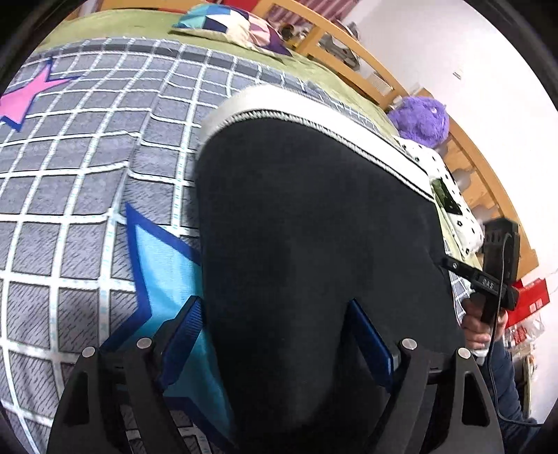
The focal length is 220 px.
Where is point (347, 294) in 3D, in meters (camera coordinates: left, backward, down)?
(-0.040, -0.111, 0.028)

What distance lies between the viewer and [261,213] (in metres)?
0.10

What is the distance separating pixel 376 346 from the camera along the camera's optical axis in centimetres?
7.5

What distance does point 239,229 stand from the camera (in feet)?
0.32

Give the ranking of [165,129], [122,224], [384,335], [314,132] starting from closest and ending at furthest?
[384,335], [122,224], [314,132], [165,129]

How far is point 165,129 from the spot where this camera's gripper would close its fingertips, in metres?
0.16

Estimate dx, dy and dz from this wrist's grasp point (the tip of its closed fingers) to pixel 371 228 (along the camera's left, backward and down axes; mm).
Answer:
(-67, -9, -45)

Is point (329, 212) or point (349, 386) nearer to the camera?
point (349, 386)

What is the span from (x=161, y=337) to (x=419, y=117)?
1408 millimetres

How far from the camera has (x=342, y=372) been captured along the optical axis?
0.09m

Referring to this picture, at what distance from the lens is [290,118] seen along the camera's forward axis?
119 mm

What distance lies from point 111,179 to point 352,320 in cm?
16.9

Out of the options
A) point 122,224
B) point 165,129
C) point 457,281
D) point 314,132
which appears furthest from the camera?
point 457,281

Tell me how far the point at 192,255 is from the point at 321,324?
7.8 centimetres

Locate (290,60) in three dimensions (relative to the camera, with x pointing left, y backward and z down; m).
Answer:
(-0.054, -0.556, -0.647)

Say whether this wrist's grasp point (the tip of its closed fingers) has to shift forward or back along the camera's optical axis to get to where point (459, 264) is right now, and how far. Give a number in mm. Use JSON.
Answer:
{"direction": "forward", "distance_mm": 68}

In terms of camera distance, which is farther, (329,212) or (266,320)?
(329,212)

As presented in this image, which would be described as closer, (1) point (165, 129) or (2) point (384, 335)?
(2) point (384, 335)

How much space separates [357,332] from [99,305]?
5.10 inches

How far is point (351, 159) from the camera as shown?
0.14 meters

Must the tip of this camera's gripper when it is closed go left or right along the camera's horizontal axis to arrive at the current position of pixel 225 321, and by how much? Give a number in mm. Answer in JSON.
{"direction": "left", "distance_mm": 22}

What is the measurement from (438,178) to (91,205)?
3.599 feet

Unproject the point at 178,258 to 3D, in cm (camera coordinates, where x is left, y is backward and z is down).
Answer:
(5.4, -11.0, 0.8)

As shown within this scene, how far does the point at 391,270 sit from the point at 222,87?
0.29 meters

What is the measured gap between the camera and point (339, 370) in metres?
0.09

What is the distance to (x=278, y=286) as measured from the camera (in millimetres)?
94

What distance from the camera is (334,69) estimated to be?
806 millimetres
